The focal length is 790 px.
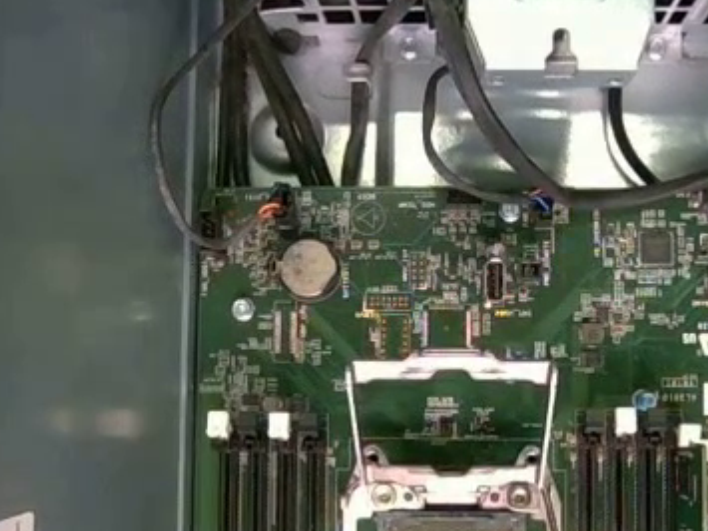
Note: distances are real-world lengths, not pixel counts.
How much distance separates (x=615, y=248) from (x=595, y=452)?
0.072m

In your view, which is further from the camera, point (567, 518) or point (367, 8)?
point (367, 8)

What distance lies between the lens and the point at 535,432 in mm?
267

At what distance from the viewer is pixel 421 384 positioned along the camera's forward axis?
27.4cm

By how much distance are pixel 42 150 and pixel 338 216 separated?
4.55 inches

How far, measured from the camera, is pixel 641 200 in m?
0.268

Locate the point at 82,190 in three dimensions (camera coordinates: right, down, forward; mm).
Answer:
(-68, -18, 213)

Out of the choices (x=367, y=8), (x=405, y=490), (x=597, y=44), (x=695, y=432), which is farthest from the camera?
(x=367, y=8)

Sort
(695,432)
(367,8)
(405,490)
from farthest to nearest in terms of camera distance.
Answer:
1. (367,8)
2. (405,490)
3. (695,432)

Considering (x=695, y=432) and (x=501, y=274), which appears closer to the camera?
(x=695, y=432)

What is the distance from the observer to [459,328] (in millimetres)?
276

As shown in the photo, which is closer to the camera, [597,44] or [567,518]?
[597,44]

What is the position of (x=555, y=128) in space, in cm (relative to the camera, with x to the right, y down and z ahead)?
(7.6, -5.1, 29.5)

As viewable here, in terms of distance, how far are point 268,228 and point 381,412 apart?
0.253 ft

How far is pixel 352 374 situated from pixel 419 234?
5.5 cm

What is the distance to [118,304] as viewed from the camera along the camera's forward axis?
0.762 feet

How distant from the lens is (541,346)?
271 mm

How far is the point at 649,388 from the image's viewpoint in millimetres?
264

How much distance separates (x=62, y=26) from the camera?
8.00 inches

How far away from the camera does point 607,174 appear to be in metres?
0.290

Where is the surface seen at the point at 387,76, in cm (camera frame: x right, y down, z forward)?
(1.4, -7.1, 30.8)

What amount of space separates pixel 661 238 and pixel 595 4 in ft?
0.328

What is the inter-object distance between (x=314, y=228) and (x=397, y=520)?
107 millimetres
